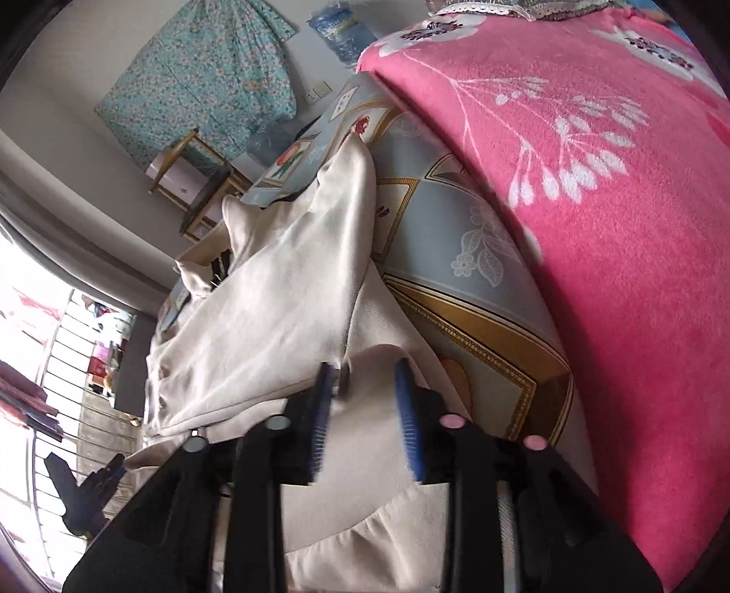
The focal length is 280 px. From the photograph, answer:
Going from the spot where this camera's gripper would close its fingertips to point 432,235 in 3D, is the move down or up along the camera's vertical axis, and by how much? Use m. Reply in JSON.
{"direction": "up", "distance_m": 0.075}

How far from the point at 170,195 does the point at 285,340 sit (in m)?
1.63

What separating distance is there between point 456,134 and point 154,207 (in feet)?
6.34

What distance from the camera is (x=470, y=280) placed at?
0.13m

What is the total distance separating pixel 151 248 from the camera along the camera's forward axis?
134.1cm

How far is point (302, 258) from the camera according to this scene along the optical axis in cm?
21.4

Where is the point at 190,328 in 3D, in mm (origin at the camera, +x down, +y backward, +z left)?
(33, -302, 214)

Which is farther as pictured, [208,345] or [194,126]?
[194,126]

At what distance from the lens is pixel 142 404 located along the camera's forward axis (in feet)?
3.74

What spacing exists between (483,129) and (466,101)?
4.7cm

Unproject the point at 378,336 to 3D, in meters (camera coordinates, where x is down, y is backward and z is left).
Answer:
(0.017, -0.139, -0.008)

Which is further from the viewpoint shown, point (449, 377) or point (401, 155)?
point (401, 155)

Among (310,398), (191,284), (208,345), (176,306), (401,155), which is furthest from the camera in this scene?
(176,306)

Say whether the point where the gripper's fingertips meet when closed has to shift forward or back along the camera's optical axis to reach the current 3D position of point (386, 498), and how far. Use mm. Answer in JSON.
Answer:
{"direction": "back", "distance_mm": 24}

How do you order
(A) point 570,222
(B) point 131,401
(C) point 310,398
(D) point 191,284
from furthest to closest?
(B) point 131,401 > (D) point 191,284 > (A) point 570,222 > (C) point 310,398

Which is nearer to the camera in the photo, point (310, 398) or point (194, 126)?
point (310, 398)

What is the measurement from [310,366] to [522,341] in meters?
0.12

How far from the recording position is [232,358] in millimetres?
228

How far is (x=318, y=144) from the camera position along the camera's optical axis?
37.2 centimetres

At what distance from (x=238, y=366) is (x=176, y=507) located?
182 millimetres

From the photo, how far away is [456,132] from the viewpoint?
0.20 metres

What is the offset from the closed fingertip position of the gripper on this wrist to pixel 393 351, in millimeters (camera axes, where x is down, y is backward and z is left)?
(-14, 4, -13)

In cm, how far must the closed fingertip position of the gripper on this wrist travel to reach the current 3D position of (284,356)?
7.0

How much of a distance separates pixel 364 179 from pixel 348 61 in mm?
1588

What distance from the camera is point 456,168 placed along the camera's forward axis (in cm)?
17.6

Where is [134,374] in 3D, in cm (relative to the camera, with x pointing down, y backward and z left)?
(39.9, -112.6, 125.3)

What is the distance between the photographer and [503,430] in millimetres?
95
